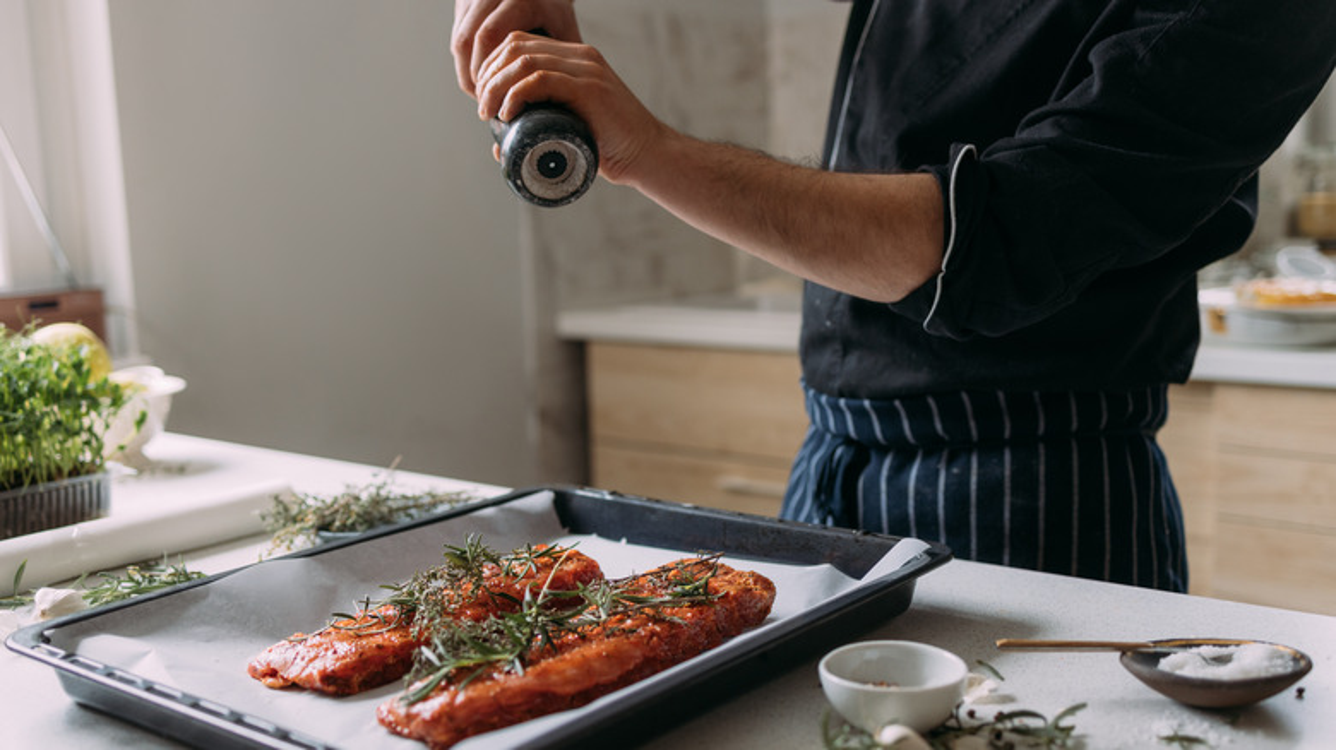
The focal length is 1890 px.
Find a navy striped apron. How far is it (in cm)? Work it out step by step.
Pixel: (1002, 478)
Edges: (800, 451), (1177, 502)
Apparent size = sqrt((1177 - 800)^2 + (502 - 451)^2) = 380 px
Real size: about 30.2 cm
Depth = focal length * real size / apparent size = 1890 * 30.2 / 380 = 150.2 cm
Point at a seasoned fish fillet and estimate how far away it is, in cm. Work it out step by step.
Pixel: (394, 625)
Edges: (261, 680), (586, 557)
Apparent size = sqrt((586 - 261)^2 + (680 - 557)^2) = 347 px
Real size: about 20.2 cm
Depth = focal length * real size / apparent size = 1890 * 20.2 / 347 = 110.0 cm
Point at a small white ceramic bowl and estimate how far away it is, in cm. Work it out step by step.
Pixel: (893, 684)
Edges: (821, 680), (963, 687)
Apparent size = sqrt((963 - 821)^2 + (687 - 680)^2) = 142 px
Real size: about 7.6 cm
Depth = focal length * real size / apparent size = 1890 * 7.6 / 142 = 101.2 cm
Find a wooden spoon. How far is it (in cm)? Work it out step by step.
Pixel: (1186, 684)
Edges: (997, 642), (1302, 677)
Apparent size = sqrt((1302 - 997)^2 + (677 - 642)^2) = 307 px
Real size: about 16.5 cm
Depth = focal length * real size / apparent size = 1890 * 16.5 / 307 = 101.6 cm
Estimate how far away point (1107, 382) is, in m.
1.47
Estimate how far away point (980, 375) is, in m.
1.46
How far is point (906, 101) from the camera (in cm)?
150.2
